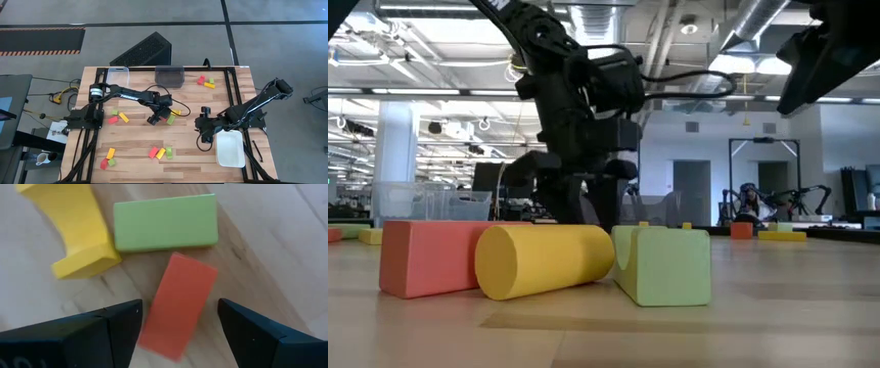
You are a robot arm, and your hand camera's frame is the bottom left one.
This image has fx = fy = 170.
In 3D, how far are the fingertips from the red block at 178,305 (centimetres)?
1.5
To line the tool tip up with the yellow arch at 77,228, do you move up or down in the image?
up
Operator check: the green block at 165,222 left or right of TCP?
left
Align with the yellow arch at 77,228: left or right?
left
